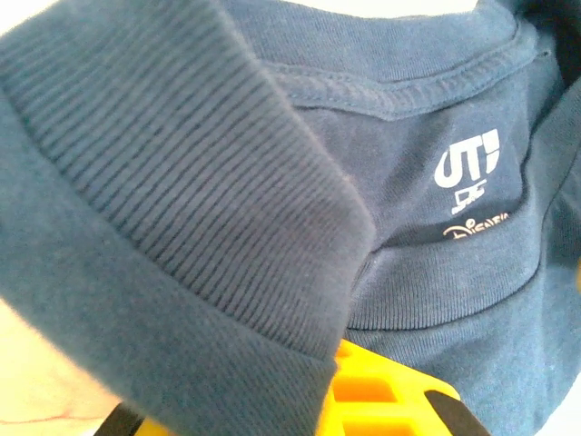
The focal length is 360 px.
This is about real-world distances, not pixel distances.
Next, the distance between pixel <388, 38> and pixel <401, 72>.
About 1.1 cm.
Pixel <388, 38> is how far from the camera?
About 10.6 cm.
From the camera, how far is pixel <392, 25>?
About 10.7 cm.
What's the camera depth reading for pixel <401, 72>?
About 10.8 cm.
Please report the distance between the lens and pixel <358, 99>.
About 9.8 cm.
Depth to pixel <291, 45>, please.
About 8.9 cm.
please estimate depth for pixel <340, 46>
About 9.7 cm.
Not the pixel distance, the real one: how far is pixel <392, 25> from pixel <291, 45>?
About 3.9 cm.
